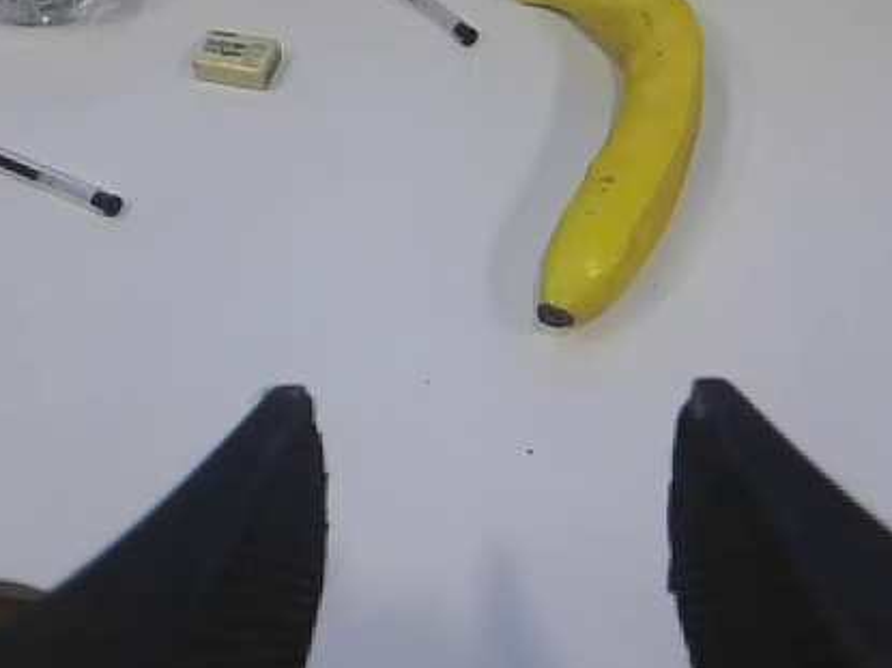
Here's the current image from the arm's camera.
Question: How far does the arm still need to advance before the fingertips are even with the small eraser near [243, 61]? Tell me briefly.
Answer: About 34.2 cm along the axis.

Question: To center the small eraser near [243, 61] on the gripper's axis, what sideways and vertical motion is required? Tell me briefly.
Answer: Shift 10.1 cm to the left and 6.4 cm down.

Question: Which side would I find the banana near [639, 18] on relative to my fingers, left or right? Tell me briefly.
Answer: I'd say right.

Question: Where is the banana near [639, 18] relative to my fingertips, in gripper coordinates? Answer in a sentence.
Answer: You'd move 6.8 cm to the right, 4.3 cm down and 33.0 cm forward.

